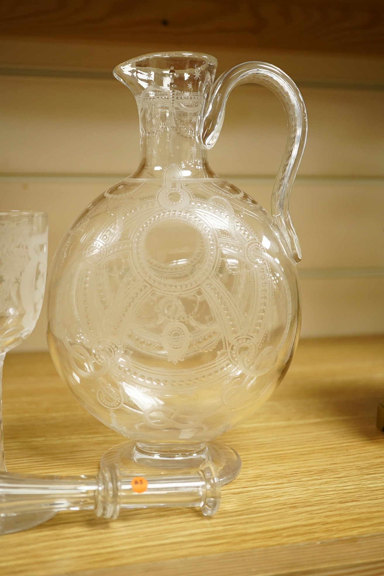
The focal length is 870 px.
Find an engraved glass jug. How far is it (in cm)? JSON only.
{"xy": [180, 277], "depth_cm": 46.7}
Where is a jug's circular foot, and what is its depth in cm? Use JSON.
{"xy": [173, 459], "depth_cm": 50.9}
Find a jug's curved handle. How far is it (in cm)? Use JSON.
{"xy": [294, 133], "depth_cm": 52.3}
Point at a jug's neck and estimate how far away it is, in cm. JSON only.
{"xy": [170, 133], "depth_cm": 49.6}
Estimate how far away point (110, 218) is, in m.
0.486
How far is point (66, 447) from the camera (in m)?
0.552
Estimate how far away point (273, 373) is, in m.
0.495
